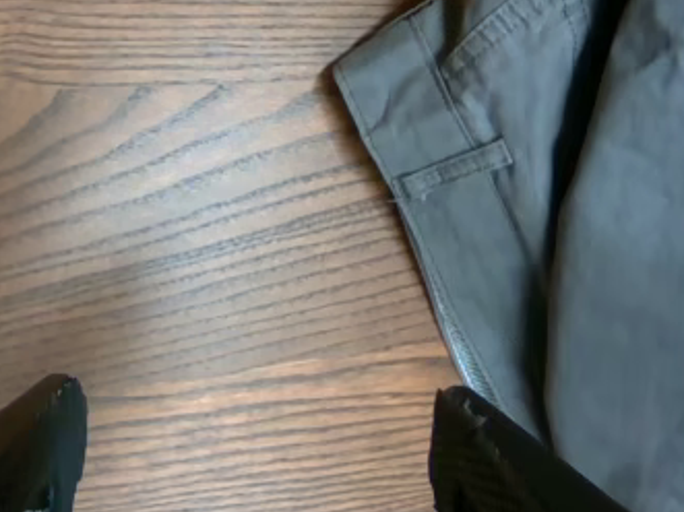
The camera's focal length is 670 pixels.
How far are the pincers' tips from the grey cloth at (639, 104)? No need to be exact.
20 cm.
